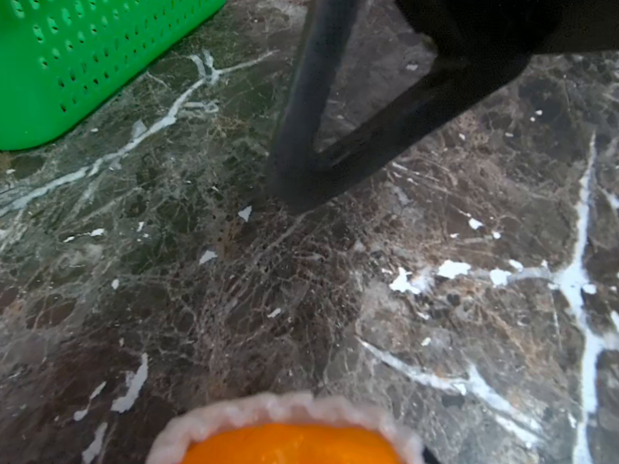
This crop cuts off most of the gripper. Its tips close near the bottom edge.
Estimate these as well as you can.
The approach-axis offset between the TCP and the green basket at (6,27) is four inches.
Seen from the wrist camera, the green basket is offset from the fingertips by four inches to the left.
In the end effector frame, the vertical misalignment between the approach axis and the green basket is four inches up.
